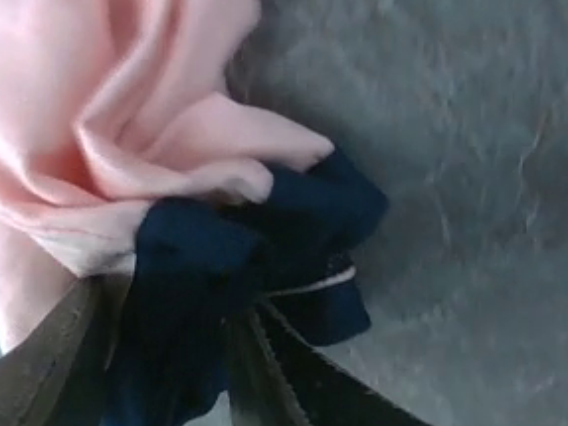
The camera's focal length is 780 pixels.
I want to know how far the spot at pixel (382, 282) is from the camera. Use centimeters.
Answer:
approximately 14.7 centimeters
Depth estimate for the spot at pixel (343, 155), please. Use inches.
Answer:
approximately 5.3 inches
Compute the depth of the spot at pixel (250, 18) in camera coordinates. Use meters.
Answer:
approximately 0.124 meters
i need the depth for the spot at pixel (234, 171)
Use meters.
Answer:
approximately 0.119 meters
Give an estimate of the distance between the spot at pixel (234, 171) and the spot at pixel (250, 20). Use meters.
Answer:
approximately 0.025 meters
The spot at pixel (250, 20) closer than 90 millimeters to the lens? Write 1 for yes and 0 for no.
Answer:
0
